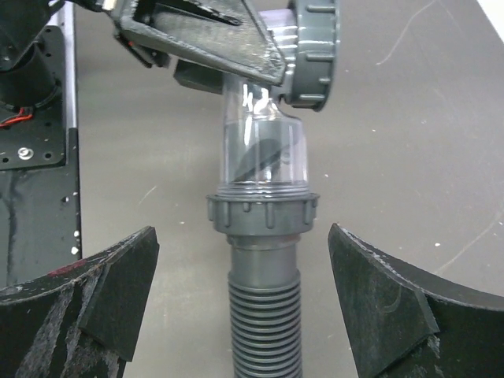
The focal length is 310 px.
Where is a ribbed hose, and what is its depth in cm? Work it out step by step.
Pixel: (264, 314)
Endpoints: (232, 327), (300, 324)
Apparent span = sqrt((300 - 232)**2 + (327 - 324)**2) = 68 px
Real span ~ 3.9 cm
Depth = focal length * real span / apparent span = 310 * 3.9 / 68 = 17.8 cm
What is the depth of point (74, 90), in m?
0.38
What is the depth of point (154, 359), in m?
0.29
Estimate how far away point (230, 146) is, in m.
0.17
